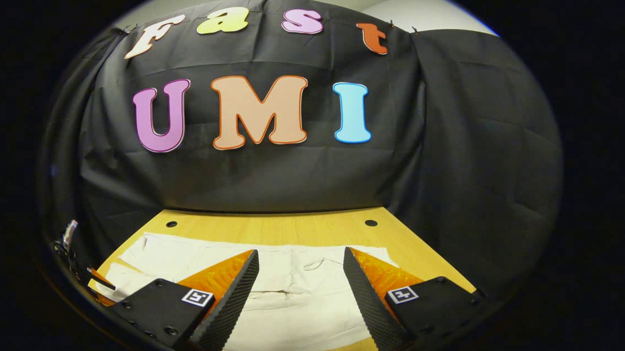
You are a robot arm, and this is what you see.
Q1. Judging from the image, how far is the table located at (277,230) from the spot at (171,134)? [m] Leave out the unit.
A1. 0.58

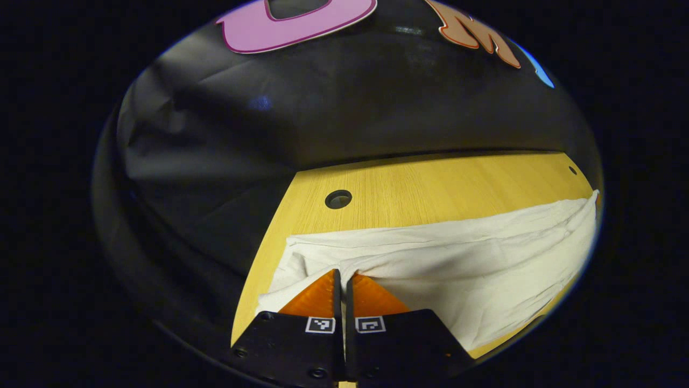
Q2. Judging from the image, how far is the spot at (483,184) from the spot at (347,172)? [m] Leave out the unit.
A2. 0.31

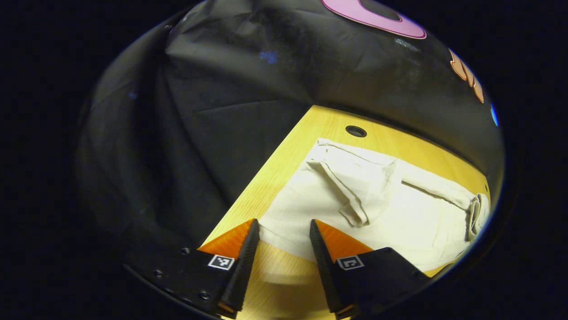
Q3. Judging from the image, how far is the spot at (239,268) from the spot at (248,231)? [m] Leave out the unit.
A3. 0.04

